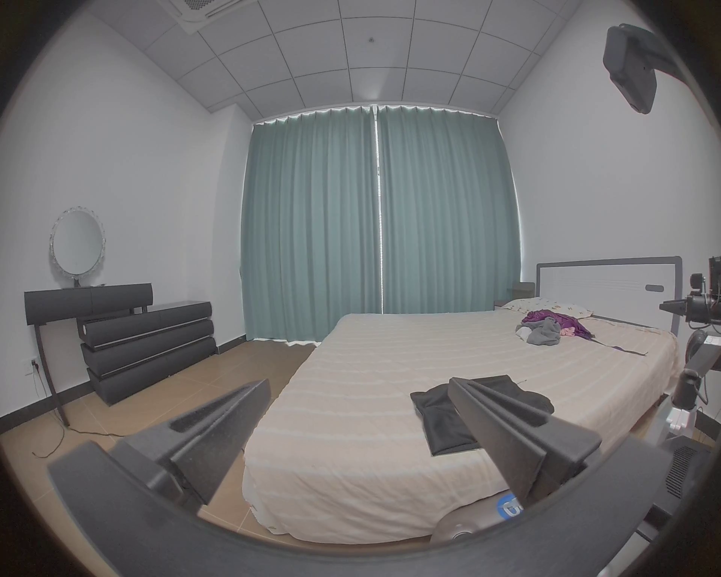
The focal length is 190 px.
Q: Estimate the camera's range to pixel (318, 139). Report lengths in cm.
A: 193
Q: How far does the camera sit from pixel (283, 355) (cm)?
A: 178
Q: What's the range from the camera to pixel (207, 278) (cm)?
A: 163
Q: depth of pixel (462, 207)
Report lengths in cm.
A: 186
